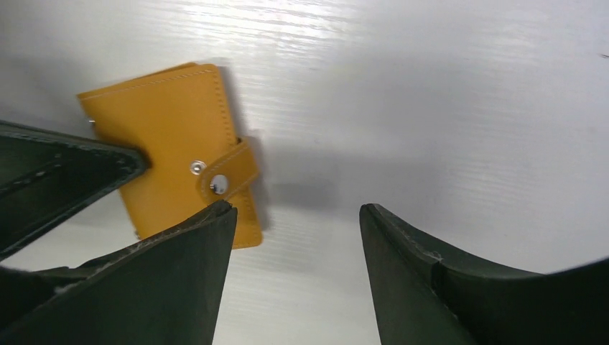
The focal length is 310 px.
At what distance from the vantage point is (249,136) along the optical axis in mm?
175

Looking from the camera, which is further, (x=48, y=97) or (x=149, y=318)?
(x=48, y=97)

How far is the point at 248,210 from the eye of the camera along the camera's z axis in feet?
0.594

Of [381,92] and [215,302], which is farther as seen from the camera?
[381,92]

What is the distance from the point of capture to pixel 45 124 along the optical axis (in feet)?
0.605

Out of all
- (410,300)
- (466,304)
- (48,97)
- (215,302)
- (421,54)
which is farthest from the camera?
(48,97)

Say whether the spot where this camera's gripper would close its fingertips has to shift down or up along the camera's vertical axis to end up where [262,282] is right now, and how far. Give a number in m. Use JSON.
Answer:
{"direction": "down", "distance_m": 0.056}

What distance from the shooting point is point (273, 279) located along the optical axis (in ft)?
0.674

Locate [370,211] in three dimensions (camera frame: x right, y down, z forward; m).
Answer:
(0.029, 0.017, 0.129)

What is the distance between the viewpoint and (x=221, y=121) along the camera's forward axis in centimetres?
16.8

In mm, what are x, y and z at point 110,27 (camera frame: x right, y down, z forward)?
(-101, -76, 163)

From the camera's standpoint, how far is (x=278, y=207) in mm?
188

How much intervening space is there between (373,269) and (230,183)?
0.084 meters

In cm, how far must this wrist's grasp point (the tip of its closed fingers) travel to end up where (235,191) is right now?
3.8

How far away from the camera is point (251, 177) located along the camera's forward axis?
175 millimetres

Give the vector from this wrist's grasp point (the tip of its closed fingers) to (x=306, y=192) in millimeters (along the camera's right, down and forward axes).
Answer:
(5, -5, 34)

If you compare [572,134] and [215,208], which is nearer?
[215,208]

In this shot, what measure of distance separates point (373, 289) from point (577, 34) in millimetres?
152

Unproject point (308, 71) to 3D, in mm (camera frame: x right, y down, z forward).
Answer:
(3, -52, 161)

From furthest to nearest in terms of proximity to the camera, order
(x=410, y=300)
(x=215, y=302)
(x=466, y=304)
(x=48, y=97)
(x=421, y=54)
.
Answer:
(x=48, y=97), (x=421, y=54), (x=215, y=302), (x=410, y=300), (x=466, y=304)

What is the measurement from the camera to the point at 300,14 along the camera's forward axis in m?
0.153

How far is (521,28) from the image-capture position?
14.6 cm

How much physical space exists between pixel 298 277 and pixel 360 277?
4.0 cm

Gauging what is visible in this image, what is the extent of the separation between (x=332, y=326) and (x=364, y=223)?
111 millimetres

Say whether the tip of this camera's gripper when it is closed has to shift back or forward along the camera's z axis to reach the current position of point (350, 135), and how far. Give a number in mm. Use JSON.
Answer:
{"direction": "forward", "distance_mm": 20}

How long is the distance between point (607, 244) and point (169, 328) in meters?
0.231

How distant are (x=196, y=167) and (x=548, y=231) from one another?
20.6cm
